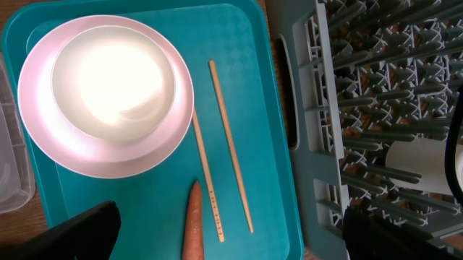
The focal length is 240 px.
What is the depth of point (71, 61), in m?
0.27
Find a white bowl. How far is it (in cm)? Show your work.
Pixel: (113, 78)
Edge pixels: (95, 136), (131, 29)
Size in pixels = sqrt((131 - 95)**2 + (136 - 29)**2) = 113 px
Actual size ~ 13.5 cm
Distance = focal length * actual size / size in pixels = 240 * 13.5 / 113 = 28.7 cm
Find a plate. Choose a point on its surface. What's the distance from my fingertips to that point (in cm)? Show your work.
Where the fingertips would meet: pixel (229, 213), depth ~ 9.5 cm
Plate: pixel (100, 158), depth ~ 28.0 cm
Forward = object depth - fingertip depth = 28.0 - 9.5 = 18.5 cm
Right of the fingertips ~ -15.7 cm
Down from the fingertips ~ 0.0 cm
Distance = sqrt(forward**2 + right**2 + down**2) = sqrt(18.5**2 + (-15.7)**2 + 0.0**2) = 24.3 cm
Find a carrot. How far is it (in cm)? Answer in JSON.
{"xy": [193, 246], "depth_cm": 29.0}
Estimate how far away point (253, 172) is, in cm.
32.6
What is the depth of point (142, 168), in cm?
27.7
